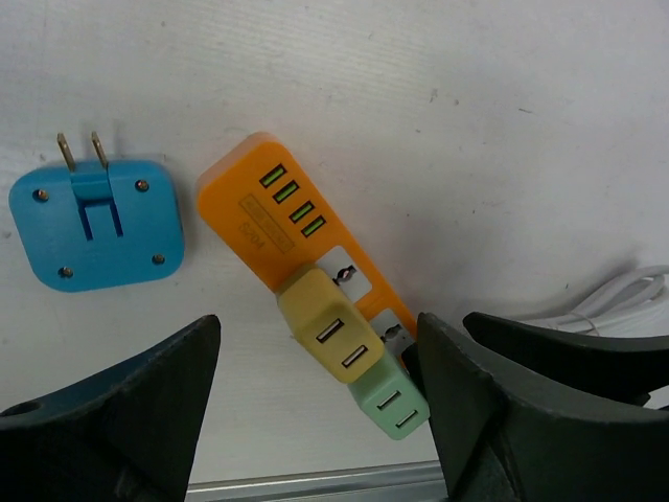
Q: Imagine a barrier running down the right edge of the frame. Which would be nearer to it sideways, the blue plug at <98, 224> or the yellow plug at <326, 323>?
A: The yellow plug.
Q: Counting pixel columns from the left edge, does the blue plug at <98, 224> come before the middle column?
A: Yes.
